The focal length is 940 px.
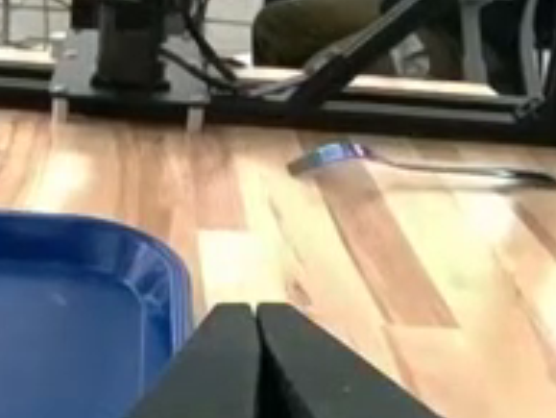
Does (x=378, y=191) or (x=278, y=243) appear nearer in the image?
(x=278, y=243)

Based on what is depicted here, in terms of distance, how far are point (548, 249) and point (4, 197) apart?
1.138ft

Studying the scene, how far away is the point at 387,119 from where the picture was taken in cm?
77.8

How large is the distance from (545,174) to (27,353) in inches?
17.94

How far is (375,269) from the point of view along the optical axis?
555 millimetres

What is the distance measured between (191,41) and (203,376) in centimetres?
73.3

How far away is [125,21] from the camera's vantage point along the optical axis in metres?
0.727

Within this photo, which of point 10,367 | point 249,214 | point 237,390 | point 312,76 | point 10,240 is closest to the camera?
point 237,390

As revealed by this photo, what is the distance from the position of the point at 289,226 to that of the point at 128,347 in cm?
17.9

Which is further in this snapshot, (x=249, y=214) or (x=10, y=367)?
(x=249, y=214)

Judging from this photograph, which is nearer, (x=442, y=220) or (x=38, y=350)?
(x=38, y=350)

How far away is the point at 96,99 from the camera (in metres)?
0.723

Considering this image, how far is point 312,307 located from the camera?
1.643 ft

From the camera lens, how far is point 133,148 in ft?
2.252

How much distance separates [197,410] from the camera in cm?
7.6

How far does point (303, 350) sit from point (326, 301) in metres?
0.419

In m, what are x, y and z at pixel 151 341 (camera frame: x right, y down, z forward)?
(-0.061, 0.063, 0.443)

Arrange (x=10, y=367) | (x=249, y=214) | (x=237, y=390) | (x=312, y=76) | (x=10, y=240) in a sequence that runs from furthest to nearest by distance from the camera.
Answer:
(x=312, y=76)
(x=249, y=214)
(x=10, y=240)
(x=10, y=367)
(x=237, y=390)

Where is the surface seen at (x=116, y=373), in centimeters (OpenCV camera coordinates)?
(-7.4, 7.4, 42.0)

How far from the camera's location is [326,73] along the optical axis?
75.9 centimetres

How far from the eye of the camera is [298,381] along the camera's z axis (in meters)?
0.085

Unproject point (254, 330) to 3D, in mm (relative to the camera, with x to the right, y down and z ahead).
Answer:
(-3, 13, 98)

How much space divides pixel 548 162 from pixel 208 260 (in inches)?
13.74
